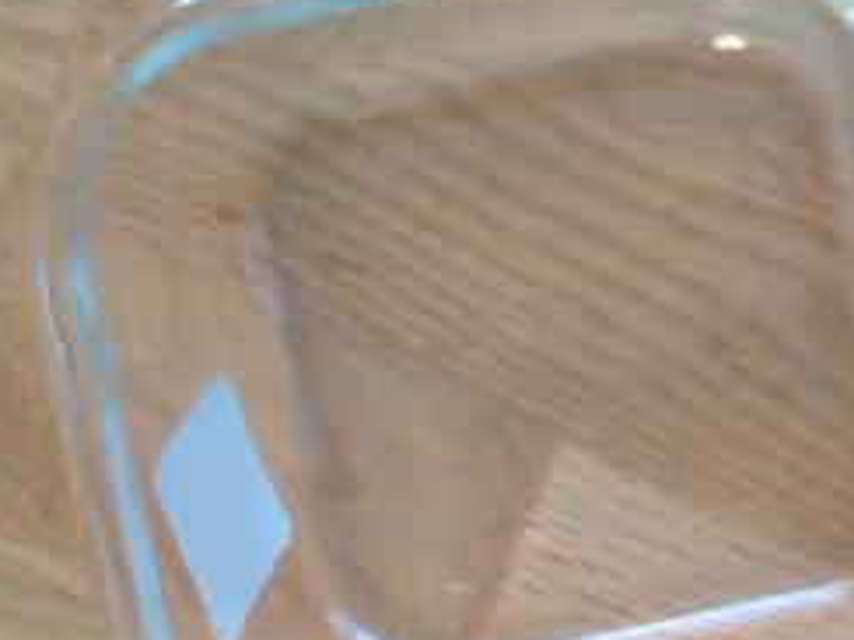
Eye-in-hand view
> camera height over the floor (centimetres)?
34.0
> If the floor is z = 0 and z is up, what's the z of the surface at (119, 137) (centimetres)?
0.0
